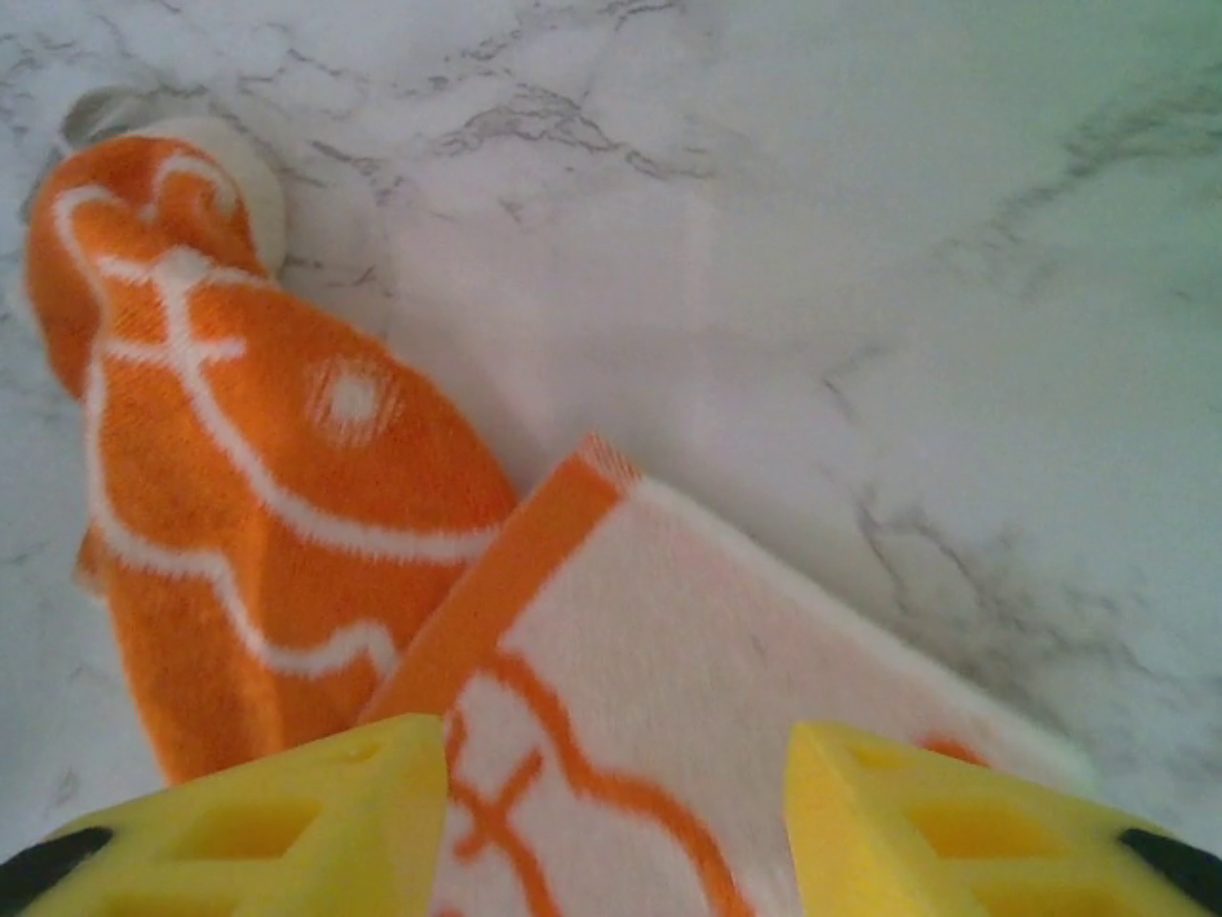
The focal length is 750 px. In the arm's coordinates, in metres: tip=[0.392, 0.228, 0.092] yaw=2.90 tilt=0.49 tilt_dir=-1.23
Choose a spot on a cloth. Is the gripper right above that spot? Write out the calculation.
Cloth: pixel (212, 480)
Spot straight below the gripper: (700, 638)
Error right in the picture ≈ -0.106 m
Error up in the picture ≈ 0.029 m
Picture right, in the arm's axes = (cos(yaw), sin(yaw)) = (cos(2.90), sin(2.90)) = (-0.971, 0.239)
Picture up, in the arm's axes = (-sin(yaw), cos(yaw)) = (-0.239, -0.971)
Move = error right × picture right + error up × picture up = -0.106 × (-0.971, 0.239) + 0.029 × (-0.239, -0.971) = (0.096, -0.053) m
Target = tip + move = (0.392, 0.228) + (0.096, -0.053) = (0.488, 0.175) m
Length of the move = √(0.096² + (-0.053)²) = 0.110 m
Lined up (within 0.02 m)? 0.110 ≥ 0.02, so no
